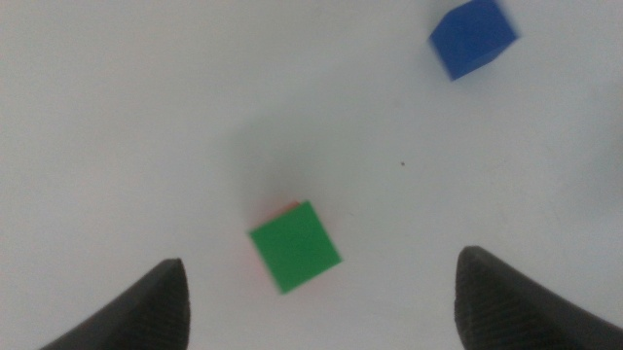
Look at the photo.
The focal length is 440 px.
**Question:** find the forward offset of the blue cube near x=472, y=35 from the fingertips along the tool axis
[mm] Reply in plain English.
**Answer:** Ignoring sideways offset, the blue cube near x=472, y=35 is ahead of the fingertips along the tool axis by 325 millimetres.

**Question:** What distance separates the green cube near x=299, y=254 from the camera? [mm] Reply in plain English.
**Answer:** The estimated depth of the green cube near x=299, y=254 from the camera is 294 millimetres.

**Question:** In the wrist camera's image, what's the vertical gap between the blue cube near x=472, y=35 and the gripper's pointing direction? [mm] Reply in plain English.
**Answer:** The vertical component of the blue cube near x=472, y=35's offset from the gripper axis, in the wrist image, is 40 millimetres up.

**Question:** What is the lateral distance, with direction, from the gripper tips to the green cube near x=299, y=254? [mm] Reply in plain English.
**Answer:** With respect to the gripper tips, the lateral displacement of the green cube near x=299, y=254 is 13 millimetres to the left.

